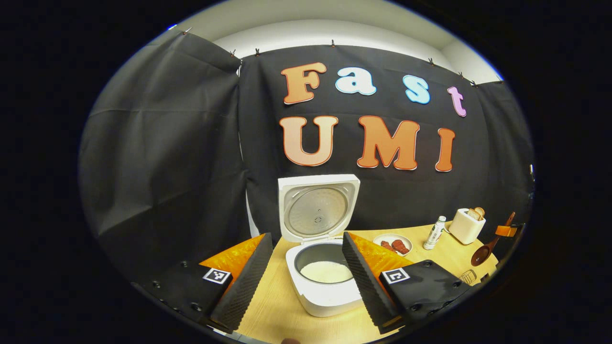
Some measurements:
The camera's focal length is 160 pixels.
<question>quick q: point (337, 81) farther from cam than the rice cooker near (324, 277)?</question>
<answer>yes</answer>
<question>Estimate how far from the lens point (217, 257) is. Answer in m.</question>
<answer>0.088 m</answer>
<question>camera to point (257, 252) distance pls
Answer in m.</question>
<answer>0.108 m</answer>
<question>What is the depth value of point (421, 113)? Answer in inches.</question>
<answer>25.5 in</answer>
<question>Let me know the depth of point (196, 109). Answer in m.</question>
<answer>0.534 m</answer>
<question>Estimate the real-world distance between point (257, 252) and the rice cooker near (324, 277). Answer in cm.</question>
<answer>45.9 cm</answer>
